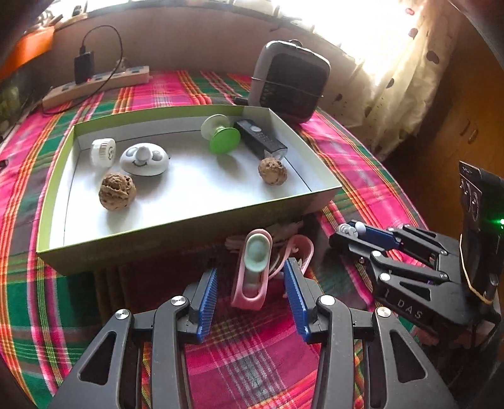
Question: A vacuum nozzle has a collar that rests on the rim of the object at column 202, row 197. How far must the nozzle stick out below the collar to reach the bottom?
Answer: Approximately 3.6 cm

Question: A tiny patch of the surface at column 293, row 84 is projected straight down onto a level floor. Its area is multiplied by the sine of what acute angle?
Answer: Approximately 9 degrees

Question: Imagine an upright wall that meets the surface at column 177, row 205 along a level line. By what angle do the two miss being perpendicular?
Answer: Approximately 2 degrees

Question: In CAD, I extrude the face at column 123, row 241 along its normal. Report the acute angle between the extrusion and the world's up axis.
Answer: Approximately 89 degrees

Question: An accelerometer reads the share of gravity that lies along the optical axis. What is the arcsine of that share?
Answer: Approximately 47 degrees

